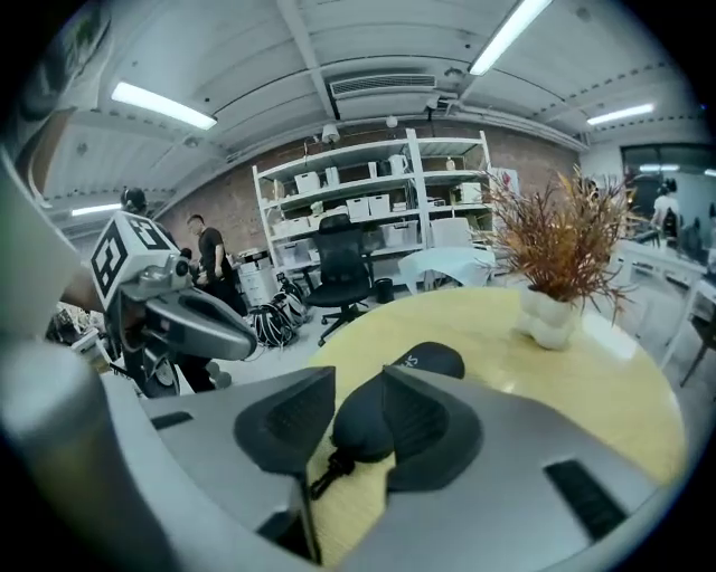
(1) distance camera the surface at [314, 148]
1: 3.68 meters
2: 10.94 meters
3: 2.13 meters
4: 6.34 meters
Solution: 3
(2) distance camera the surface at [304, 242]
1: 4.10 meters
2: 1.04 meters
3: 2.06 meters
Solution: 3
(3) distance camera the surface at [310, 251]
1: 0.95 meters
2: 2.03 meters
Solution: 2
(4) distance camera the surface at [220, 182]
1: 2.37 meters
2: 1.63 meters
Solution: 1
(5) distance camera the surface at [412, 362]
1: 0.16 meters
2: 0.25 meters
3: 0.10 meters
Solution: 1
